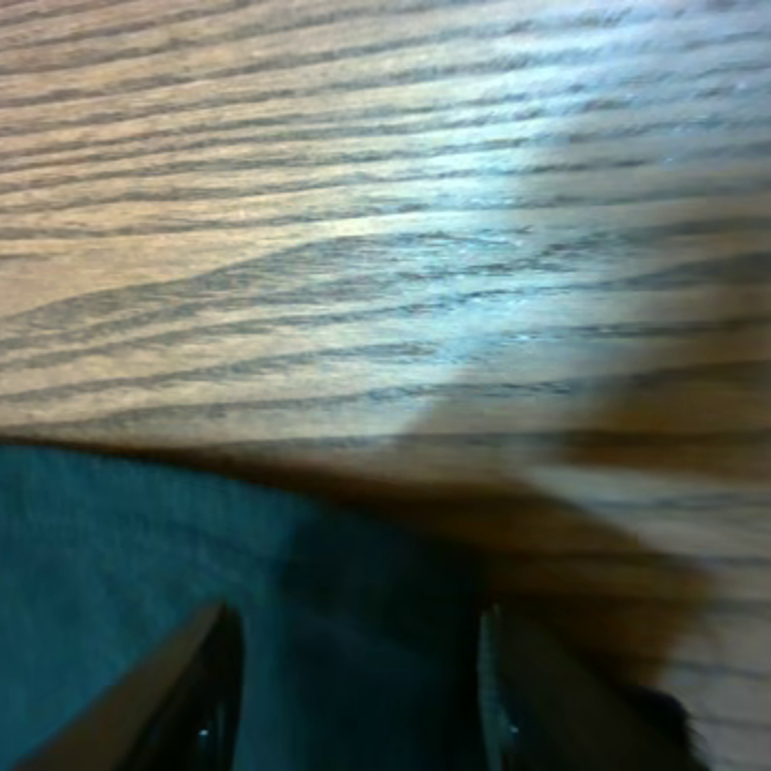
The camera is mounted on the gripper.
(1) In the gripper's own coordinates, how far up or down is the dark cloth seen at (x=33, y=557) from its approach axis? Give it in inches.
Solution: Move the gripper 1.2 inches down.
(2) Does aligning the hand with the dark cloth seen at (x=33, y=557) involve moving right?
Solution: No
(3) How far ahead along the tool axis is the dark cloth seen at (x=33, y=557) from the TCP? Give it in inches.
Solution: Around 2.1 inches to go.
